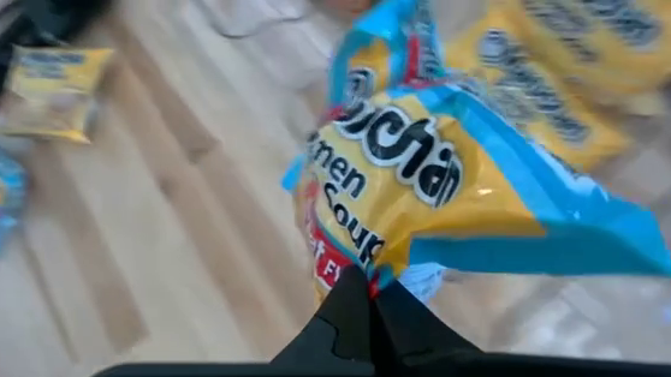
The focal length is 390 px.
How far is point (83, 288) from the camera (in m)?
0.428
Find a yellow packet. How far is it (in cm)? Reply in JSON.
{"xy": [523, 90], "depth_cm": 26.2}
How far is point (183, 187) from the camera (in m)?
0.414
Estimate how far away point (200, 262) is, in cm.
39.0
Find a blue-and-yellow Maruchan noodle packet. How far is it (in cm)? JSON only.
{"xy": [429, 186], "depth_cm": 8.7}
